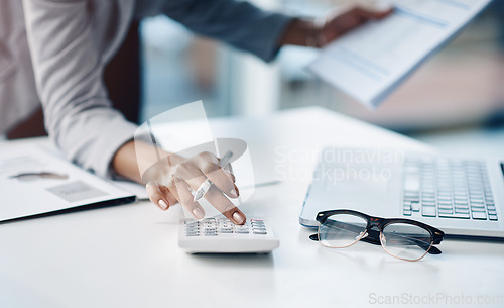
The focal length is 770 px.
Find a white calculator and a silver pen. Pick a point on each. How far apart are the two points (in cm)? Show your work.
White calculator: at (226, 236), depth ≈ 79.9 cm
Silver pen: at (208, 182), depth ≈ 85.9 cm
Gap across the image ≈ 5.8 cm
Depth gap = 85.9 - 79.9 = 6.0 cm
Straight-line distance = √(gap across the image² + depth gap²) = √(5.8² + 6.0²) = 8.3 cm
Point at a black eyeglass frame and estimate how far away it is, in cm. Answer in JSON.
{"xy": [381, 226], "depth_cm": 82.1}
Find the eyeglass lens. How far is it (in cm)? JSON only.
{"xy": [406, 240], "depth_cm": 82.8}
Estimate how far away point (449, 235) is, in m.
0.852
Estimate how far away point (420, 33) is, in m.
1.159
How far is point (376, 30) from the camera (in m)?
1.271
